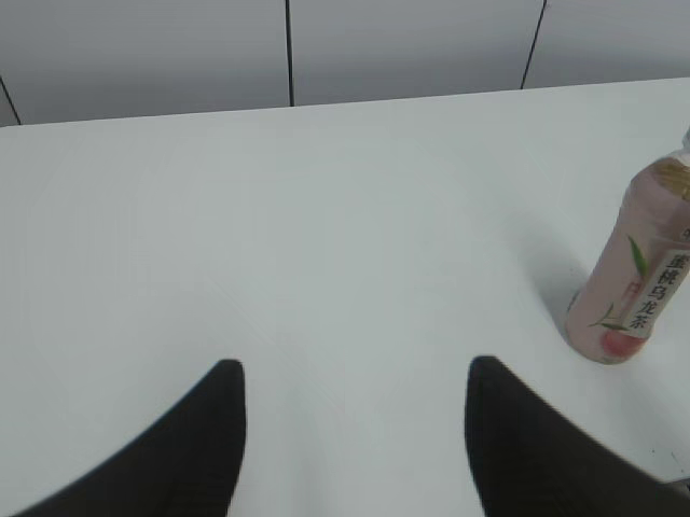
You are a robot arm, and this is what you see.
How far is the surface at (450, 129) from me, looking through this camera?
Around 59.6 cm.
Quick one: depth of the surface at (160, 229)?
Around 45.8 cm.
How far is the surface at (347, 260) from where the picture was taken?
Around 44.1 cm.
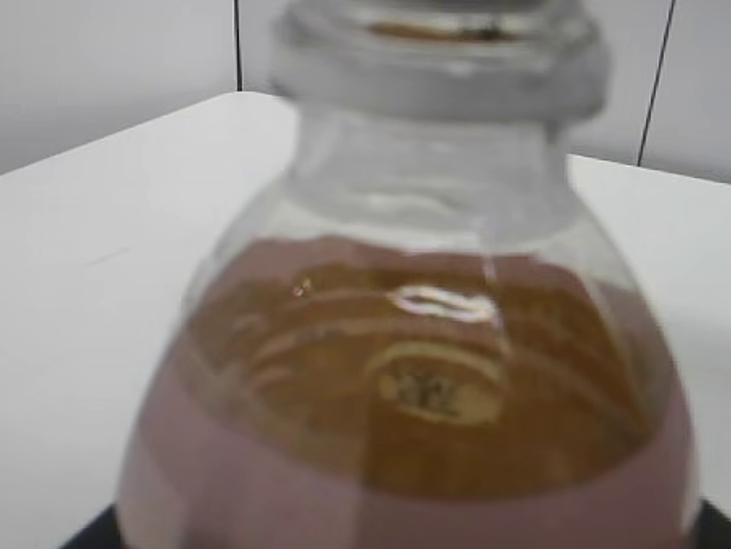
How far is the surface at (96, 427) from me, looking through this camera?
Around 30.2 cm.
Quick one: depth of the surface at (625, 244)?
Around 44.4 cm.
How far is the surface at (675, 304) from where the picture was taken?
Around 38.4 cm.
